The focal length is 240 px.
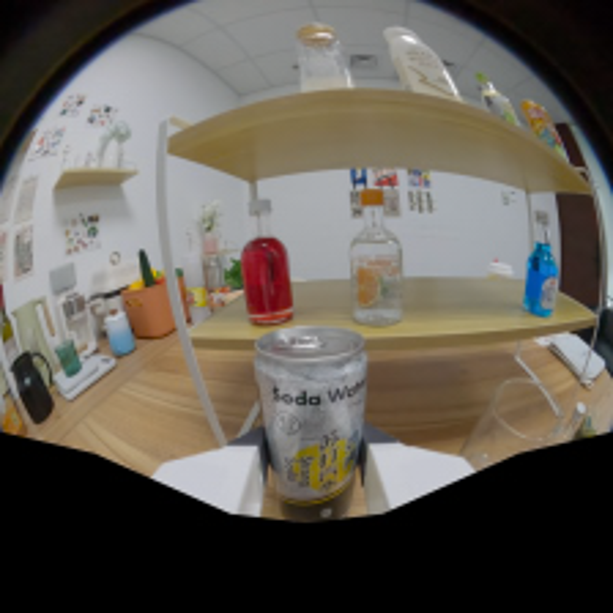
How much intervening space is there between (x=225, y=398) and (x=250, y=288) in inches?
9.41

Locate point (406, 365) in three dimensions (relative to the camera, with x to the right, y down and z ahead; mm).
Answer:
(174, 100, 385)

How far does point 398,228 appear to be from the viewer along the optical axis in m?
1.769

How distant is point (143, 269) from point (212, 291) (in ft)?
0.687

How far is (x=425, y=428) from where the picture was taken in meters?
0.242

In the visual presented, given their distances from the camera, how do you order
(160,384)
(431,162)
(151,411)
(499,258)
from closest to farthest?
(431,162) → (151,411) → (160,384) → (499,258)

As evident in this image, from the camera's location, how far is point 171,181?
1.016m

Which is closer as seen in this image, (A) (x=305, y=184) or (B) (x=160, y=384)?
(B) (x=160, y=384)

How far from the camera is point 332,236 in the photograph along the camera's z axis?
1.894 metres

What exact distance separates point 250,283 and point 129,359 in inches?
20.15

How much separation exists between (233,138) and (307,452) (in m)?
0.217

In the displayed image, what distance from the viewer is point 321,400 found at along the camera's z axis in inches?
3.25

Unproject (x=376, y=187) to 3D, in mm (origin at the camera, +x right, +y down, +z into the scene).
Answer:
(561, -975, 1698)

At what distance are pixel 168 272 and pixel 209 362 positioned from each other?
0.342 m

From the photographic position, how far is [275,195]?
186.5cm

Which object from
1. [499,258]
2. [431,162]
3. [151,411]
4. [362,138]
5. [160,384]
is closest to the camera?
[362,138]

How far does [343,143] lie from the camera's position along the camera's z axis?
0.189m

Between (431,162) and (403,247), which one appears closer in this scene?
(431,162)

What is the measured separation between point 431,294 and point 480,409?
18.8 cm

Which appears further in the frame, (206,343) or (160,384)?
(160,384)

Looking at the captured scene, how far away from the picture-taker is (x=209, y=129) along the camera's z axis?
0.416ft

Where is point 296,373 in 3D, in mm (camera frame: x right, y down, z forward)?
(-3, 23, 82)

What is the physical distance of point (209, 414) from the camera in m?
0.201
